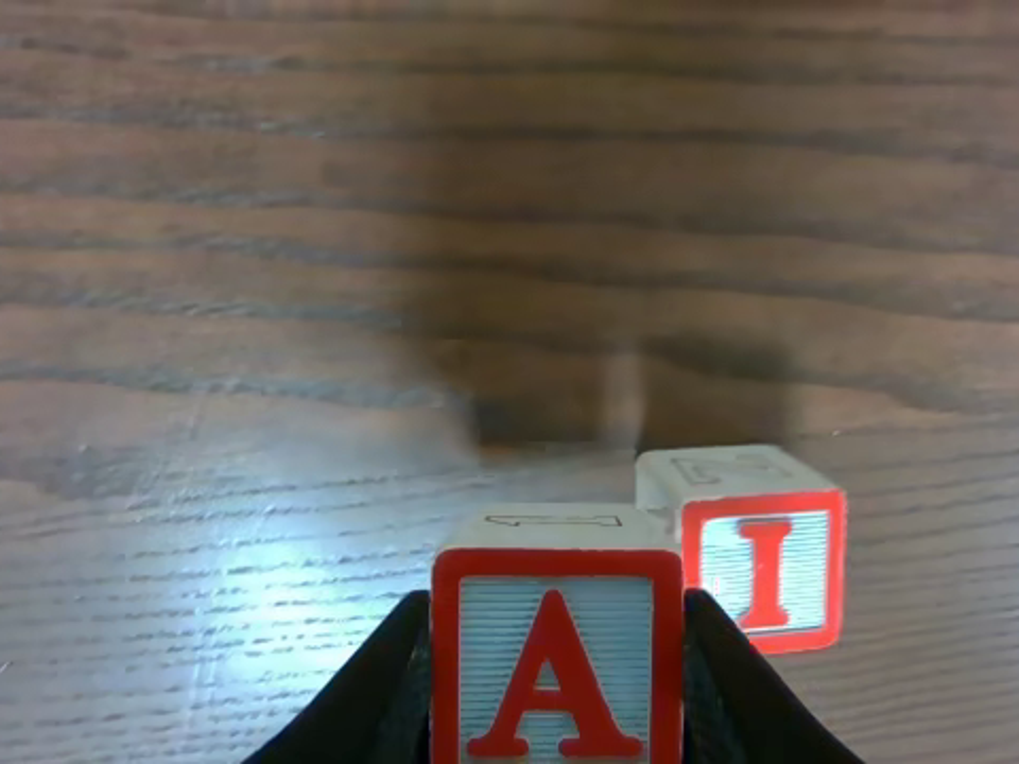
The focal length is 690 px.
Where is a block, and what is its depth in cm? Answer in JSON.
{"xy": [557, 574], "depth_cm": 8.0}
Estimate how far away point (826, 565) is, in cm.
11.8
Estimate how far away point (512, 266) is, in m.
0.13
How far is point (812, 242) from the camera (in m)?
0.14
